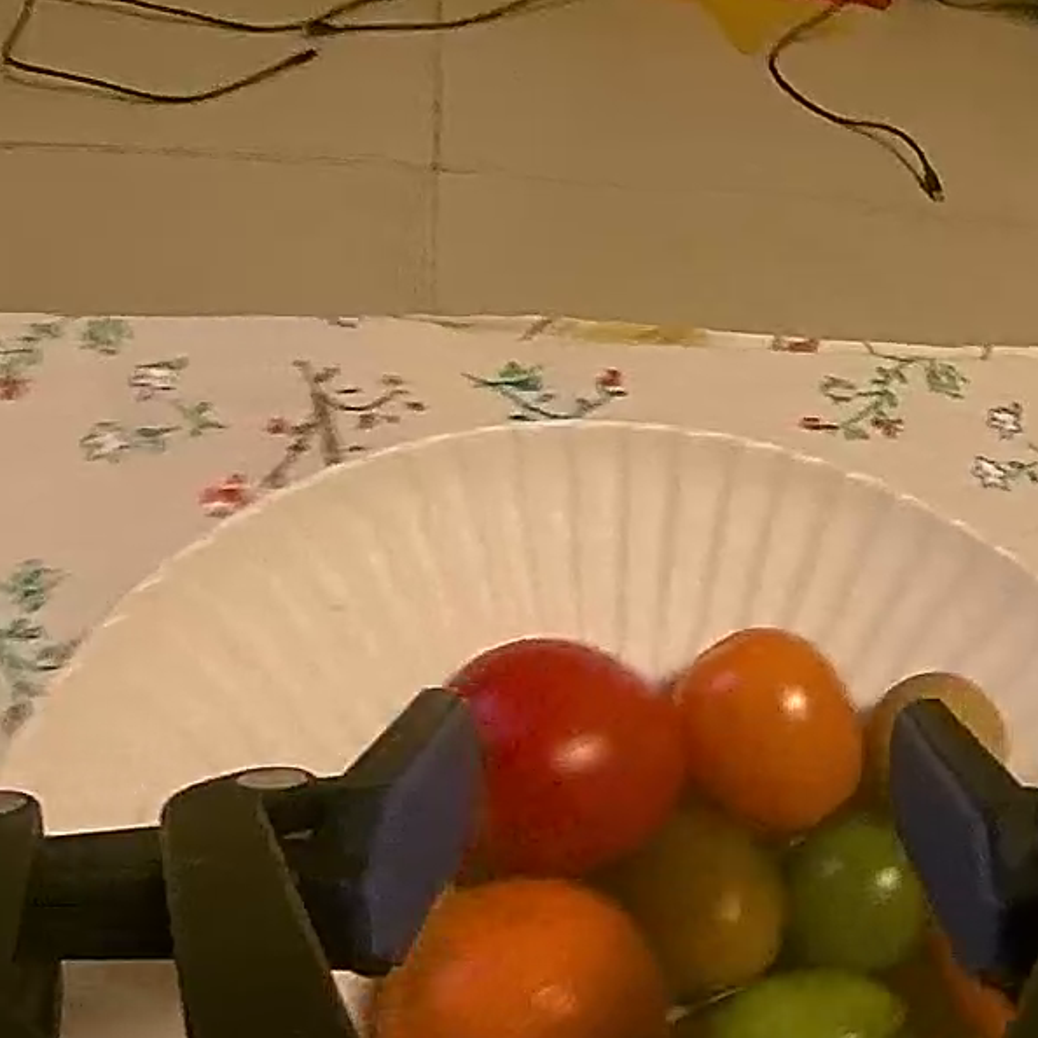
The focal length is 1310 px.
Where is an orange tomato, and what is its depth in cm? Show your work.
Location: (775, 748)
Endpoints: (748, 630), (793, 834)
Apparent size = sqrt((793 - 748)^2 + (834 - 630)^2) = 209 px
Real size: about 3.4 cm
Distance from the camera = focal length * real size / apparent size = 1310 * 3.4 / 209 = 21.3 cm
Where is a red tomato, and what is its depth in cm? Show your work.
Location: (581, 741)
Endpoints: (554, 640), (595, 868)
Apparent size = sqrt((595 - 554)^2 + (868 - 640)^2) = 232 px
Real size: about 3.5 cm
Distance from the camera = focal length * real size / apparent size = 1310 * 3.5 / 232 = 19.8 cm
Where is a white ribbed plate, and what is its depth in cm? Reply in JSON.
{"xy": [367, 584], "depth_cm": 21.1}
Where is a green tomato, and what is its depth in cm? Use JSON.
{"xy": [853, 883], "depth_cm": 19.7}
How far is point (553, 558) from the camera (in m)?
0.23
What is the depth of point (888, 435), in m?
0.30
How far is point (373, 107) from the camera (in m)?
0.88
